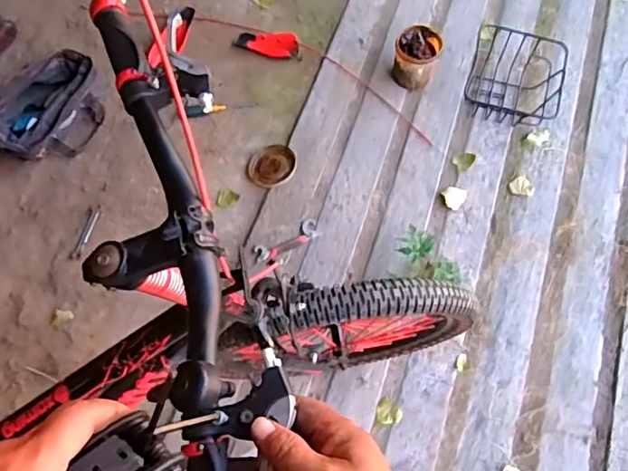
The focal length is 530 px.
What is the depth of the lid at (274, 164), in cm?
139.5
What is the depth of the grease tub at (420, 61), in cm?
144.7
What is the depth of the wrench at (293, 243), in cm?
129.1
